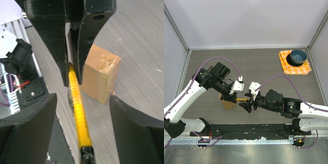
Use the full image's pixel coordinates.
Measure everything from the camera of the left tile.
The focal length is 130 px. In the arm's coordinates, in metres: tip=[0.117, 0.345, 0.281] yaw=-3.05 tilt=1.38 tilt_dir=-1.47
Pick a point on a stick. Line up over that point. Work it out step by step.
Stick: at (79, 116)
Going straight down, the gripper lands at: (82, 97)
Gap right in the image ≈ 0.000 m
Gap up in the image ≈ -0.028 m
Image right, in the arm's axes = (cos(yaw), sin(yaw)) = (cos(-3.05), sin(-3.05)) = (-0.996, -0.091)
Image up, in the arm's axes = (-sin(yaw), cos(yaw)) = (0.091, -0.996)
Move = gap right × image right + gap up × image up = 0.000 × (-0.996, -0.091) + (-0.028) × (0.091, -0.996) = (-0.003, 0.028) m
Goal = tip + move = (0.117, 0.345) + (-0.003, 0.028) = (0.114, 0.373) m
Distance to move = √((-0.003)² + 0.028²) = 0.028 m
Lined up already (within 0.02 m)? 0.028 ≥ 0.02, so no
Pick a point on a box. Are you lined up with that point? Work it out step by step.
Box: at (100, 72)
Going straight down, the gripper lands at: (82, 97)
Gap right in the image ≈ 0.026 m
Gap up in the image ≈ 0.085 m
Image right, in the arm's axes = (cos(yaw), sin(yaw)) = (cos(-3.05), sin(-3.05)) = (-0.996, -0.091)
Image up, in the arm's axes = (-sin(yaw), cos(yaw)) = (0.091, -0.996)
Move = gap right × image right + gap up × image up = 0.026 × (-0.996, -0.091) + 0.085 × (0.091, -0.996) = (-0.018, -0.087) m
Goal = tip + move = (0.117, 0.345) + (-0.018, -0.087) = (0.099, 0.258) m
Distance to move = √((-0.018)² + (-0.087)²) = 0.089 m
Lined up (within 0.02 m)? 0.089 ≥ 0.02, so no
